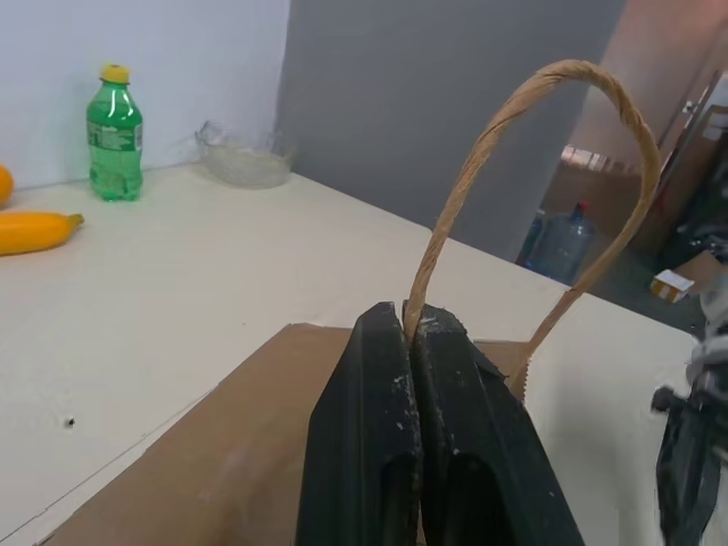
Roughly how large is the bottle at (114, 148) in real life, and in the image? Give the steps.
True size ≈ 16.5 cm
Opposite edges: (114, 65), (114, 200)
Size in pixels = 200 − 65 = 135 px
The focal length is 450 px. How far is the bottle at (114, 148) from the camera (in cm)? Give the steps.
Depth = focal length × true size / size in pixels = 450 × 16.5 / 135 = 55.0 cm
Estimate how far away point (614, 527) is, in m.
0.297
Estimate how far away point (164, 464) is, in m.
0.266
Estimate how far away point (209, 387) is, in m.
0.333
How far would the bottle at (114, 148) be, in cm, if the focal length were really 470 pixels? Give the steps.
Depth = focal length × true size / size in pixels = 470 × 16.5 / 135 = 57.4 cm
